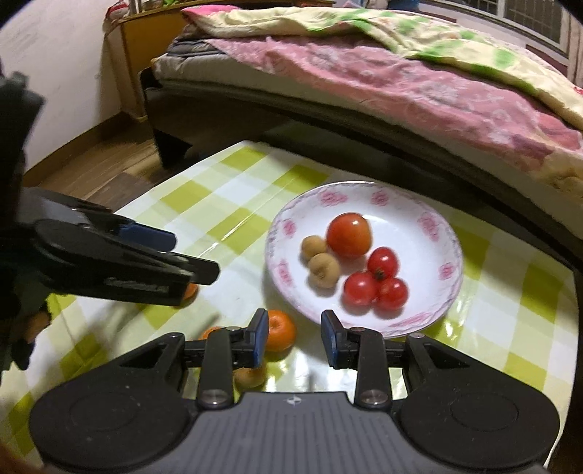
Roughly how far is point (508, 179) from the small brown fruit at (250, 377) in the actual scene (cm)?
Somewhere around 30.4 cm.

What's the front-to-back distance from the small brown fruit at (250, 377) to point (349, 124), relative to the camera (cm)?
Approximately 15.0 cm.

Distance of point (508, 179) from the lens (cm)?
Around 21.0 cm.

Can you tell me which is farther away, point (364, 124) or point (215, 147)?
Point (215, 147) is the more distant one.

How far from the camera would you say point (146, 244) is (cm)?
Around 19.2 cm.

How far off is point (186, 150) from whoever took this picture (cm)?
It's about 90.3 cm away.

What's the depth to point (466, 74) (cm)?
Approximately 21.2 cm.

